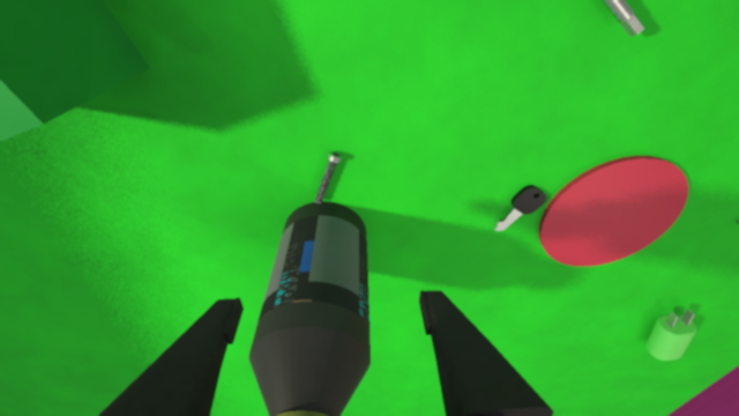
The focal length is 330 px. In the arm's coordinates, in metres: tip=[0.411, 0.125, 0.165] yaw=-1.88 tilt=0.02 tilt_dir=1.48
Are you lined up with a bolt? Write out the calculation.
Bolt: at (328, 175)
Where the gripper would land: (341, 169)
Offset right in the picture ≈ -0.007 m
Offset up in the picture ≈ 0.000 m
Picture right, in the arm's axes = (cos(yaw), sin(yaw)) = (cos(-1.88), sin(-1.88)) = (-0.304, -0.953)
Picture up, in the arm's axes = (-sin(yaw), cos(yaw)) = (0.953, -0.304)
Move = offset right × picture right + offset up × picture up = -0.007 × (-0.304, -0.953) + 0.000 × (0.953, -0.304) = (0.002, 0.007) m
Target = tip + move = (0.411, 0.125) + (0.002, 0.007) = (0.413, 0.132) m
Length of the move = √(0.002² + 0.007²) = 0.007 m
Lined up (within 0.02 m)? 0.007 < 0.02, so yes
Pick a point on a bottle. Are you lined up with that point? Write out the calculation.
Bottle: at (314, 314)
Where the gripper would land: (341, 169)
Offset right in the picture ≈ -0.009 m
Offset up in the picture ≈ -0.024 m
Picture right, in the arm's axes = (cos(yaw), sin(yaw)) = (cos(-1.88), sin(-1.88)) = (-0.304, -0.953)
Picture up, in the arm's axes = (-sin(yaw), cos(yaw)) = (0.953, -0.304)
Move = offset right × picture right + offset up × picture up = -0.009 × (-0.304, -0.953) + (-0.024) × (0.953, -0.304) = (-0.020, 0.016) m
Target = tip + move = (0.411, 0.125) + (-0.020, 0.016) = (0.391, 0.141) m
Length of the move = √((-0.020)² + 0.016²) = 0.026 m
Lined up (within 0.02 m)? 0.026 ≥ 0.02, so no
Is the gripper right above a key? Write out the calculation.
Key: at (522, 205)
Where the gripper would land: (341, 169)
Offset right in the picture ≈ 0.118 m
Offset up in the picture ≈ -0.026 m
Picture right, in the arm's axes = (cos(yaw), sin(yaw)) = (cos(-1.88), sin(-1.88)) = (-0.304, -0.953)
Picture up, in the arm's axes = (-sin(yaw), cos(yaw)) = (0.953, -0.304)
Move = offset right × picture right + offset up × picture up = 0.118 × (-0.304, -0.953) + (-0.026) × (0.953, -0.304) = (-0.061, -0.105) m
Target = tip + move = (0.411, 0.125) + (-0.061, -0.105) = (0.350, 0.020) m
Length of the move = √((-0.061)² + (-0.105)²) = 0.121 m
Lined up (within 0.02 m)? 0.121 ≥ 0.02, so no
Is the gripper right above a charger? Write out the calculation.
Charger: at (671, 335)
Where the gripper would land: (341, 169)
Offset right in the picture ≈ 0.280 m
Offset up in the picture ≈ -0.159 m
Picture right, in the arm's axes = (cos(yaw), sin(yaw)) = (cos(-1.88), sin(-1.88)) = (-0.304, -0.953)
Picture up, in the arm's axes = (-sin(yaw), cos(yaw)) = (0.953, -0.304)
Move = offset right × picture right + offset up × picture up = 0.280 × (-0.304, -0.953) + (-0.159) × (0.953, -0.304) = (-0.237, -0.219) m
Target = tip + move = (0.411, 0.125) + (-0.237, -0.219) = (0.174, -0.094) m
Length of the move = √((-0.237)² + (-0.219)²) = 0.323 m
Lined up (within 0.02 m)? 0.323 ≥ 0.02, so no
